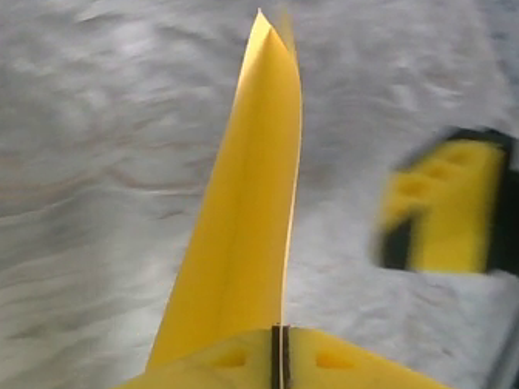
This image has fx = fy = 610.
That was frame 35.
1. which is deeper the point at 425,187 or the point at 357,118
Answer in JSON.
{"value": "point at 357,118"}
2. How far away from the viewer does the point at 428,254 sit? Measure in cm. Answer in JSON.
{"value_cm": 23.8}
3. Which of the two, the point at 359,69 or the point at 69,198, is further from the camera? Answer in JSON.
{"value": "point at 359,69"}
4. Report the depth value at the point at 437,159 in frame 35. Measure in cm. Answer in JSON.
{"value_cm": 24.4}
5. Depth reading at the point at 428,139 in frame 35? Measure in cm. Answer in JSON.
{"value_cm": 44.5}
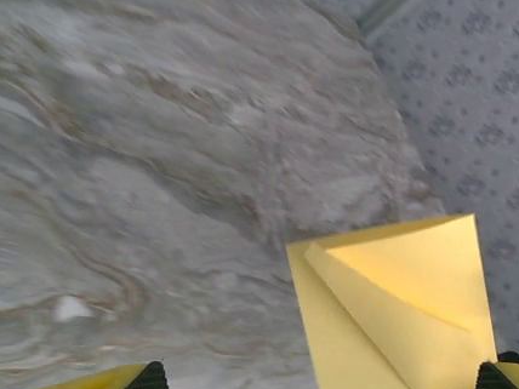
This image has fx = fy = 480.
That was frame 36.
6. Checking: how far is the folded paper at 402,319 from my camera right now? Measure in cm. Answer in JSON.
{"value_cm": 22.1}
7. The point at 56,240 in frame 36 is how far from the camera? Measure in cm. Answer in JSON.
{"value_cm": 36.3}
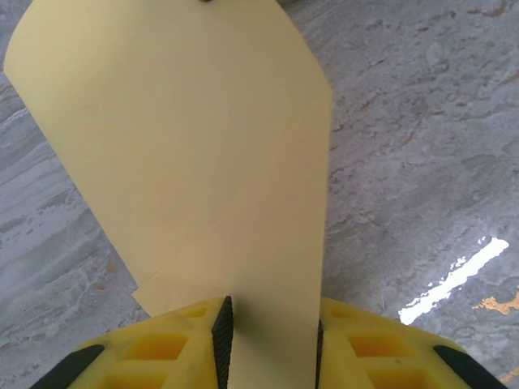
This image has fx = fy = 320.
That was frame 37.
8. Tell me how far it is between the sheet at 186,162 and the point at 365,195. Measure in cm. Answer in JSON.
{"value_cm": 6.0}
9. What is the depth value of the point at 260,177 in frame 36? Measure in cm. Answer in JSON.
{"value_cm": 52.2}
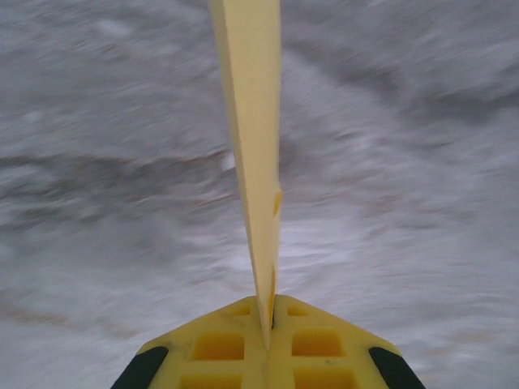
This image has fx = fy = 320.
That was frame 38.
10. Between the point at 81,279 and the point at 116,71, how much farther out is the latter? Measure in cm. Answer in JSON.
{"value_cm": 4.9}
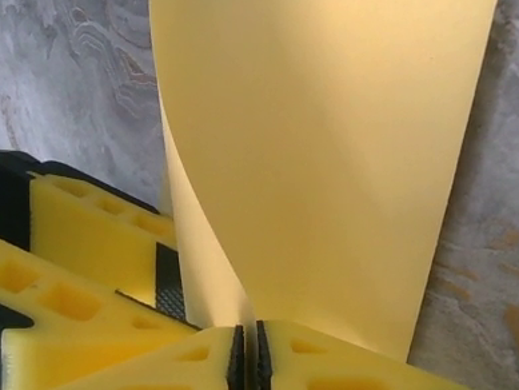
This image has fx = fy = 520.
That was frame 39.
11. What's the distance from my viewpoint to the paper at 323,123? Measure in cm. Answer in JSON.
{"value_cm": 10.5}
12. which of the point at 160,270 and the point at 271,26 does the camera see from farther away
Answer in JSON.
{"value": "point at 160,270"}
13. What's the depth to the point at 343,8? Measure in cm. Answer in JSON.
{"value_cm": 9.9}
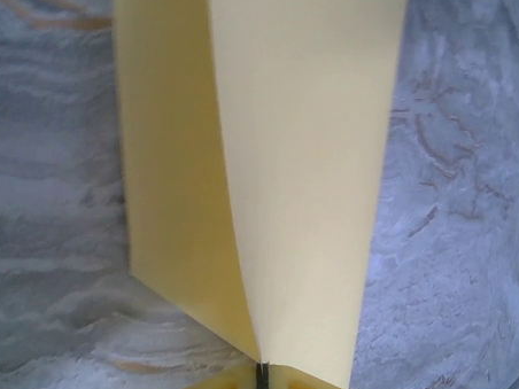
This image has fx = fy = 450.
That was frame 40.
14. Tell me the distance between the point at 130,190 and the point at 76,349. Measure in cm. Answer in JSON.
{"value_cm": 3.7}
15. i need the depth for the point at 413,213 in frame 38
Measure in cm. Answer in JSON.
{"value_cm": 31.2}
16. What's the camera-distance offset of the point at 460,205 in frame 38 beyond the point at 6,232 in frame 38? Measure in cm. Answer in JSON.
{"value_cm": 7.3}
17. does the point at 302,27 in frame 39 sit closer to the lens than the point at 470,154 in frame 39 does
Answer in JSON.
{"value": false}
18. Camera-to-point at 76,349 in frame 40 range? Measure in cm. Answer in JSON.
{"value_cm": 9.5}
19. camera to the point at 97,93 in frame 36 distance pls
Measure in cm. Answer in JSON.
{"value_cm": 44.7}
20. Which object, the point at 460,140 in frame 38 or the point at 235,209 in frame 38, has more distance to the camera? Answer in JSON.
{"value": "point at 460,140 in frame 38"}
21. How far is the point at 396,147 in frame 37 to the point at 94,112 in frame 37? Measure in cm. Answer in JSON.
{"value_cm": 10.4}
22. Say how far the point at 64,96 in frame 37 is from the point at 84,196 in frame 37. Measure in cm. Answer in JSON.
{"value_cm": 3.7}
